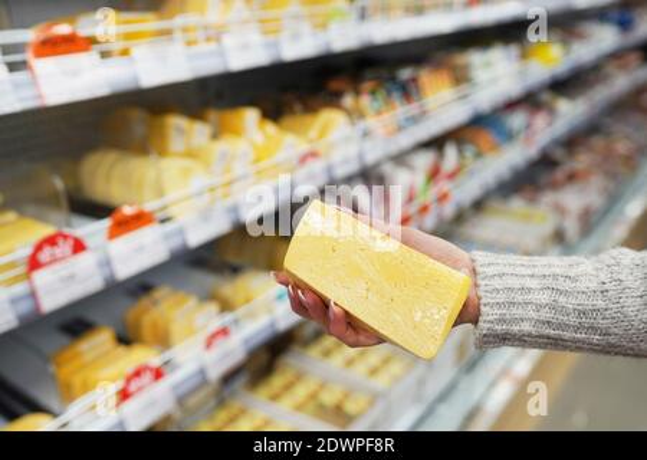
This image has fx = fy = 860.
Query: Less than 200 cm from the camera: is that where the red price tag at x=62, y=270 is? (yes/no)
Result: yes
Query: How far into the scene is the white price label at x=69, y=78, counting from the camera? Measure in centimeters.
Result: 86 cm
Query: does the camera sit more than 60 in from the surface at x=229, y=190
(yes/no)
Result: no
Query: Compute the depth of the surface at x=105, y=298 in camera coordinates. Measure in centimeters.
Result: 118 cm
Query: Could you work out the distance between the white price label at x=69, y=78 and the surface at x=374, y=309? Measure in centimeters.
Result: 38 cm
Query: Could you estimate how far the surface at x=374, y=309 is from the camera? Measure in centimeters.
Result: 84 cm
